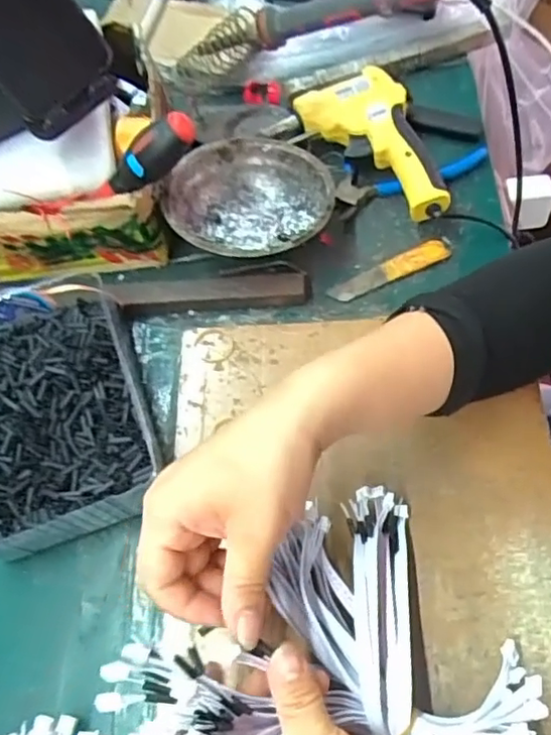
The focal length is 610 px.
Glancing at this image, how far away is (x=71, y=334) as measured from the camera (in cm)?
46.4

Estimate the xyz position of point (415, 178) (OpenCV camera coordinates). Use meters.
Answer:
(0.116, -0.151, 0.500)

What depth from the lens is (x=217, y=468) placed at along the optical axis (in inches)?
11.06

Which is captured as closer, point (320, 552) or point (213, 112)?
point (320, 552)

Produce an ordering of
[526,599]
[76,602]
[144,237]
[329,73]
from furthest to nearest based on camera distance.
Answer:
1. [329,73]
2. [144,237]
3. [76,602]
4. [526,599]

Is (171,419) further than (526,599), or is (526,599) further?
(171,419)

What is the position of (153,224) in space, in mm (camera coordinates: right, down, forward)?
(-88, -104, 493)

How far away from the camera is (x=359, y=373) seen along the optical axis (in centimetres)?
30.7

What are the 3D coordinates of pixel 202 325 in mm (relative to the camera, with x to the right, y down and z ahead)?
(-53, -30, 492)

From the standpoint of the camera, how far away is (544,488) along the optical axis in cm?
37.2

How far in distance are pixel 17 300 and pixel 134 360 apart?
0.089 m

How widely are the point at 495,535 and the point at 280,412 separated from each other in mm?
177

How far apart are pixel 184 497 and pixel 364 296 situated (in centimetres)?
25.5

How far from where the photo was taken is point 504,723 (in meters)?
0.292

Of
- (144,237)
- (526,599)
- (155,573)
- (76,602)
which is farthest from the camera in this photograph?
(144,237)

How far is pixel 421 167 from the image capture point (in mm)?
499

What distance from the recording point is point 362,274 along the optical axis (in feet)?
1.602

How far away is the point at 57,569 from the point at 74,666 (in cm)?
6.3

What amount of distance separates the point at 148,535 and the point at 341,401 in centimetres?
11.1

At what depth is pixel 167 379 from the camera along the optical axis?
1.532 feet

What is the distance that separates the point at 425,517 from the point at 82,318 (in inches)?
11.15

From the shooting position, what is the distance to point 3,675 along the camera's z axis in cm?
37.8

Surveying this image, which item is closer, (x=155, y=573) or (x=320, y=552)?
(x=155, y=573)
